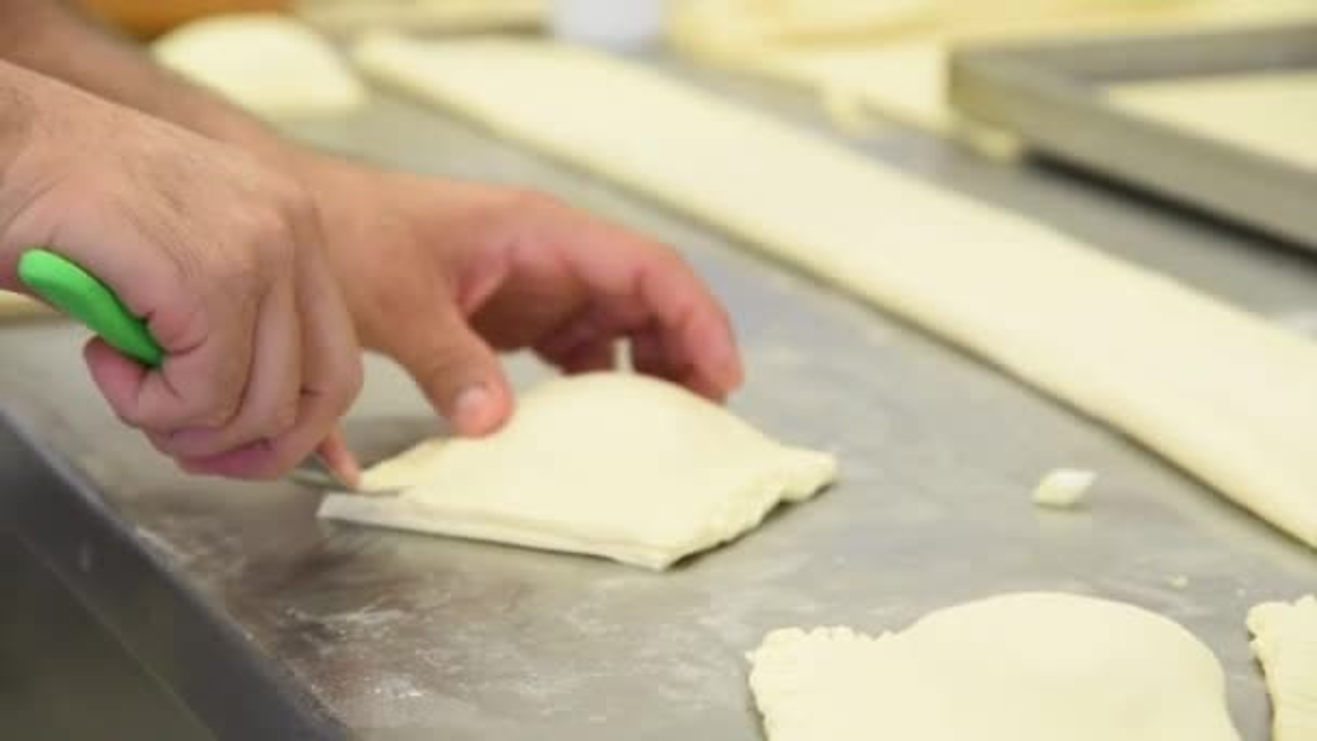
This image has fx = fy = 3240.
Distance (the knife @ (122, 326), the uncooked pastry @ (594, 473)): 18 centimeters.
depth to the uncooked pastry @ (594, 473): 98 centimeters.
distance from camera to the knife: 85 centimeters.
